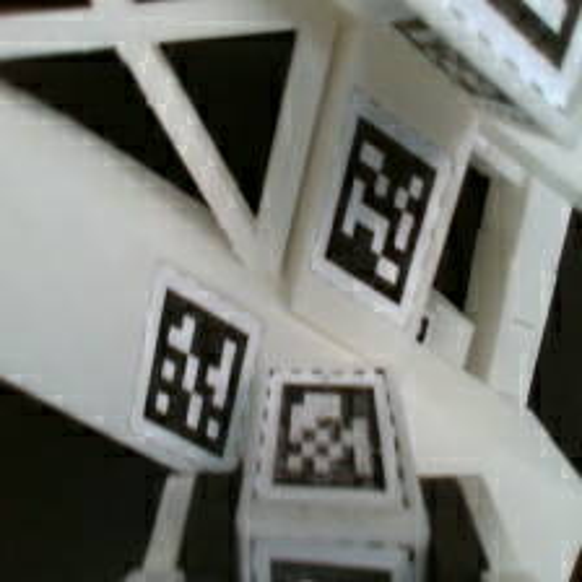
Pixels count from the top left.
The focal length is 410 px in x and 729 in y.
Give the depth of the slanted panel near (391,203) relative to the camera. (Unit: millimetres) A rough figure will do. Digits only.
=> 94
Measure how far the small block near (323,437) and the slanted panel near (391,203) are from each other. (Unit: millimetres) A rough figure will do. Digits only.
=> 38
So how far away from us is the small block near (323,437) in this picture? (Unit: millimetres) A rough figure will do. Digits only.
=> 71
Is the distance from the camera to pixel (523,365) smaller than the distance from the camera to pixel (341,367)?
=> No
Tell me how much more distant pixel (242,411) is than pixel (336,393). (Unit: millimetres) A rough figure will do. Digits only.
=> 22
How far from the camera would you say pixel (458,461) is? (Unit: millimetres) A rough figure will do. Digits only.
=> 108
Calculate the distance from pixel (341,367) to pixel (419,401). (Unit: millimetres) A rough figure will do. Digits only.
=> 23
